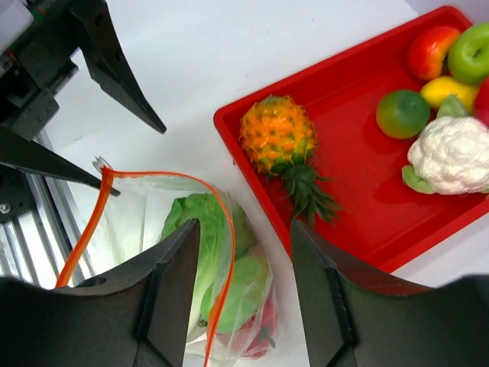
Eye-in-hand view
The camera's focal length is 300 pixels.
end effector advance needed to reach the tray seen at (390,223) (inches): 6
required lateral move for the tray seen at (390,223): right
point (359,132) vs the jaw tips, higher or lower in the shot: higher
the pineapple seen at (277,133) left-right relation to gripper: right
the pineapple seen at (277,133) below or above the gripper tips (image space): above
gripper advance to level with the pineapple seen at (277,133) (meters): 0.21
